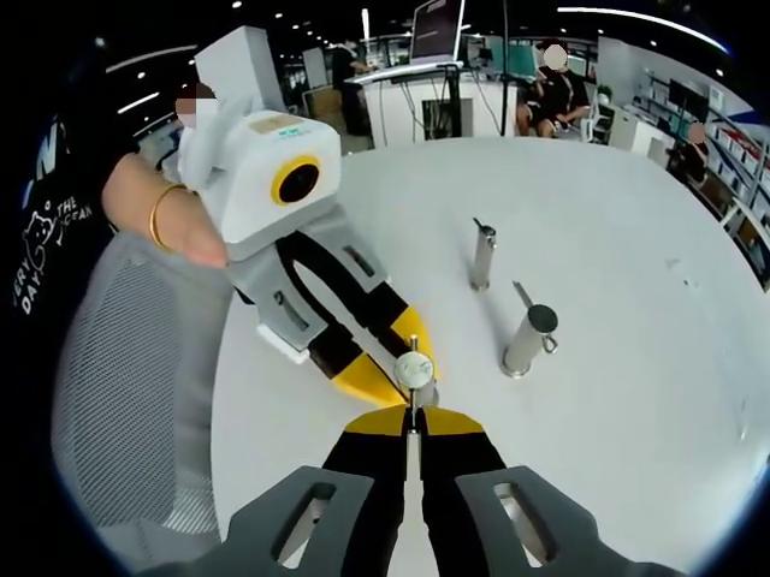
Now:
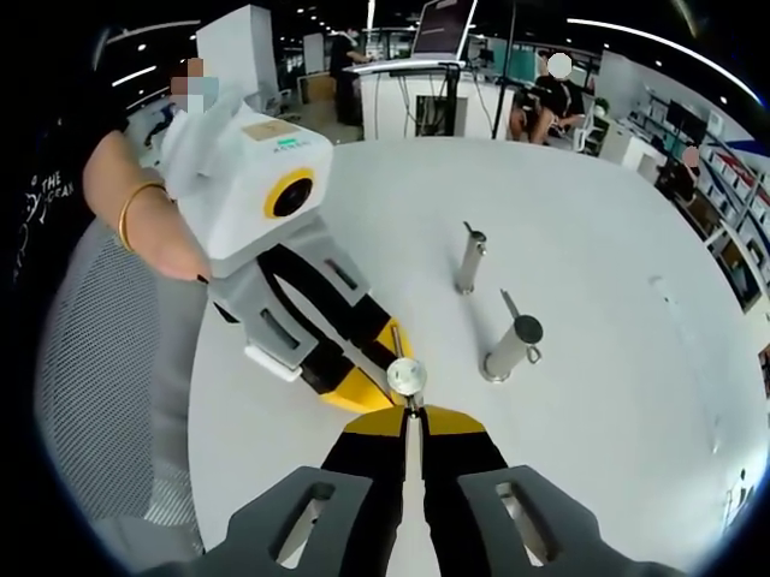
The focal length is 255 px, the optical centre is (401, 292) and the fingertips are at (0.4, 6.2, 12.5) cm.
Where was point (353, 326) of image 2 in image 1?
[368, 313]
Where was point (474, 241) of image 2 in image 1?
[484, 235]
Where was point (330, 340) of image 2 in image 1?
[340, 324]
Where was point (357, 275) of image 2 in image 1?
[376, 263]
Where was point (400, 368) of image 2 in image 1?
[410, 361]
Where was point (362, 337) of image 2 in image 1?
[379, 325]
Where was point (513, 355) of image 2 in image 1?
[530, 347]
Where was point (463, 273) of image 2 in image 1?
[477, 269]
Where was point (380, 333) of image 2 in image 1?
[396, 321]
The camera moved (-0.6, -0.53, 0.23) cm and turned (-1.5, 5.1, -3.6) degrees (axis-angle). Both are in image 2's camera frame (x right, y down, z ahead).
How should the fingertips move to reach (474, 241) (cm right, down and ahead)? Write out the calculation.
In image 1: (484, 235)
Lens distortion: too large to triangulate
Depth by eye: about 17.5 cm
Right of the camera: about 5.3 cm
Down from the camera: about -3.7 cm
Offset = (right, down, depth) - fingertips = (5.3, -3.7, 17.5) - (0.4, 6.2, 12.5) = (4.9, -9.9, 5.0) cm
If I closed now, would that point be between the fingertips? no
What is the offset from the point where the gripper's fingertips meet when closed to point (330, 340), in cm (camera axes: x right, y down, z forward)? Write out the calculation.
In image 1: (340, 324)
Lens distortion: too large to triangulate
Depth by eye: about 13.1 cm
Right of the camera: about -3.8 cm
Down from the camera: about 2.6 cm
Offset = (right, down, depth) - fingertips = (-3.8, 2.6, 13.1) - (0.4, 6.2, 12.5) = (-4.2, -3.6, 0.6) cm
If I closed now, would that point be between the fingertips? no
